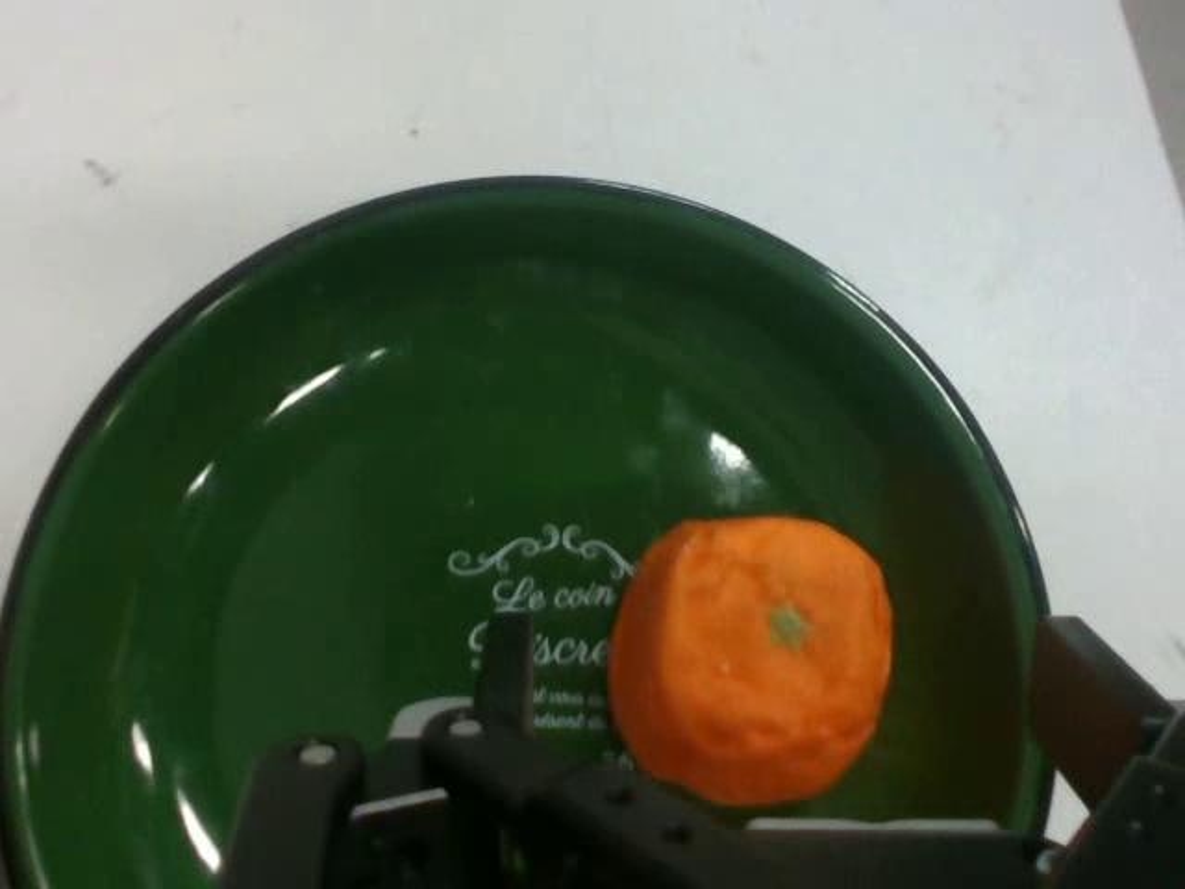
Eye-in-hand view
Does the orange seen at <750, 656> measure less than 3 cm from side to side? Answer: no
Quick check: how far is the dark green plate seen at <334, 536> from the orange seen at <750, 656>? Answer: around 11.0 cm
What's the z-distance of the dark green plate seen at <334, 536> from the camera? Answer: around 27.4 cm
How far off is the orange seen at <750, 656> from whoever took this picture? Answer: around 21.9 cm
